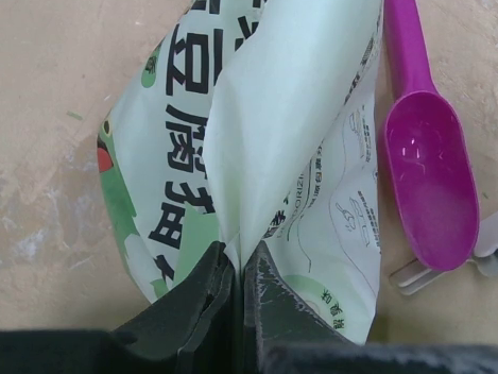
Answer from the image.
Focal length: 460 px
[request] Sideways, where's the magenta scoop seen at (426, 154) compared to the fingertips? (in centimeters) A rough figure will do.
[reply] 12 to the right
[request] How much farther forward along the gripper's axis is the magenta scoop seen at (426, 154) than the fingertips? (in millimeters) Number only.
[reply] 153
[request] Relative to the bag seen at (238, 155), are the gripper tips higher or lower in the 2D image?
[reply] lower
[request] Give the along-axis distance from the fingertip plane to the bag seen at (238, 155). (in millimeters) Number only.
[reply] 15
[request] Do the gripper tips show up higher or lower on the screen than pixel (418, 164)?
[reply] lower
